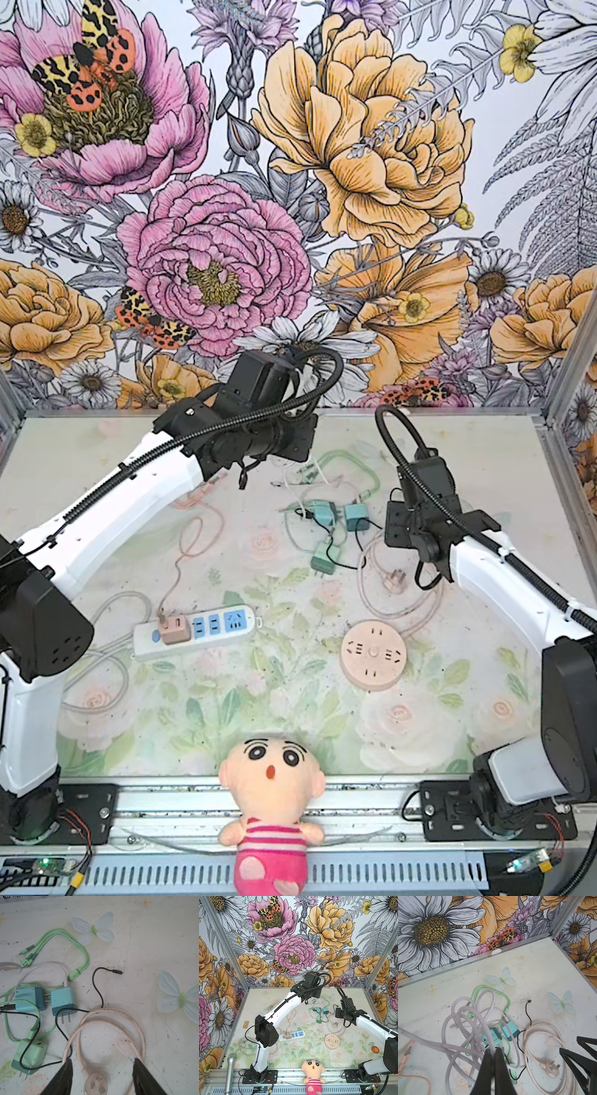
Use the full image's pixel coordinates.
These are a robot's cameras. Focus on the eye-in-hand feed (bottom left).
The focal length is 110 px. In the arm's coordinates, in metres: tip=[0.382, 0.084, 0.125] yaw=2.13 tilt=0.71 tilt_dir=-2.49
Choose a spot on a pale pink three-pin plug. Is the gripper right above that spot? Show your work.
Pale pink three-pin plug: pixel (95, 1085)
Spot straight below the gripper: (106, 1046)
Gap right in the image ≈ -0.016 m
Gap up in the image ≈ -0.049 m
Image right, in the arm's axes = (cos(yaw), sin(yaw)) = (cos(2.13), sin(2.13)) = (-0.531, 0.848)
Image up, in the arm's axes = (-sin(yaw), cos(yaw)) = (-0.848, -0.531)
Move = gap right · image right + gap up · image up = -0.016 · (-0.531, 0.848) + (-0.049) · (-0.848, -0.531) = (0.050, 0.012) m
Target = tip + move = (0.382, 0.084) + (0.050, 0.012) = (0.432, 0.096) m
Distance to move = √(0.050² + 0.012²) = 0.051 m
Lined up (within 0.02 m)? 0.051 ≥ 0.02, so no
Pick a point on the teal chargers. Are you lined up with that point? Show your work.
Teal chargers: pixel (23, 994)
Spot straight below the gripper: (106, 1046)
Gap right in the image ≈ -0.155 m
Gap up in the image ≈ 0.091 m
Image right, in the arm's axes = (cos(yaw), sin(yaw)) = (cos(2.13), sin(2.13)) = (-0.531, 0.848)
Image up, in the arm's axes = (-sin(yaw), cos(yaw)) = (-0.848, -0.531)
Move = gap right · image right + gap up · image up = -0.155 · (-0.531, 0.848) + 0.091 · (-0.848, -0.531) = (0.005, -0.180) m
Target = tip + move = (0.382, 0.084) + (0.005, -0.180) = (0.387, -0.096) m
Distance to move = √(0.005² + (-0.180)²) = 0.180 m
Lined up (within 0.02 m)? 0.180 ≥ 0.02, so no
